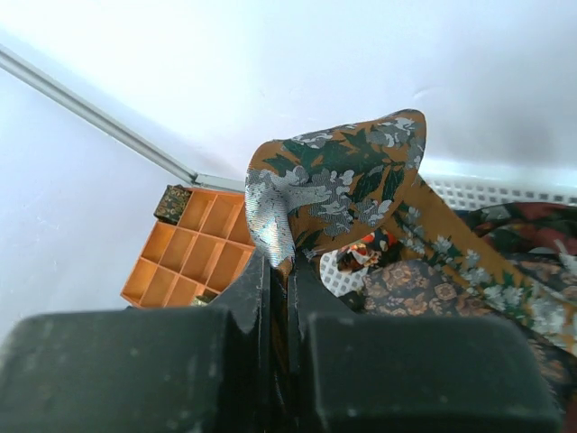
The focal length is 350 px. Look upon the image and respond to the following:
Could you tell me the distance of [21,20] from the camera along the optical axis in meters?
0.457

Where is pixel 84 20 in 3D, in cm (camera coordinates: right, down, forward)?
(-22.2, -21.1, 37.7)

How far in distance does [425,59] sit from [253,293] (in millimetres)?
205

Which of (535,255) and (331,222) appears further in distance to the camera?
(535,255)

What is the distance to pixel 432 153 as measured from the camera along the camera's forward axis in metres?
0.331

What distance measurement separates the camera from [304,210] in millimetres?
147

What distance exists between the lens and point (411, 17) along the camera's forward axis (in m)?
0.203

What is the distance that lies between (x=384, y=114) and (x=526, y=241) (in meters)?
0.169

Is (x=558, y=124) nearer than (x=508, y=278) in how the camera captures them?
Yes

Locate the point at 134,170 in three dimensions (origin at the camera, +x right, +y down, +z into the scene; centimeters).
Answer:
(-34.9, -10.4, 79.1)

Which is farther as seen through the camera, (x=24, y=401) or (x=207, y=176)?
(x=207, y=176)

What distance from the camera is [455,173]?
33.1 cm

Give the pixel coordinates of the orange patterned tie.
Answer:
(334, 172)

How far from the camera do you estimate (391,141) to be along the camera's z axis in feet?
0.526

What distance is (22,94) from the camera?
630 millimetres

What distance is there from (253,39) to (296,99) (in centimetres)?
7.6

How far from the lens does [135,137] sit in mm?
763

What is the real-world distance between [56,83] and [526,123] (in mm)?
743
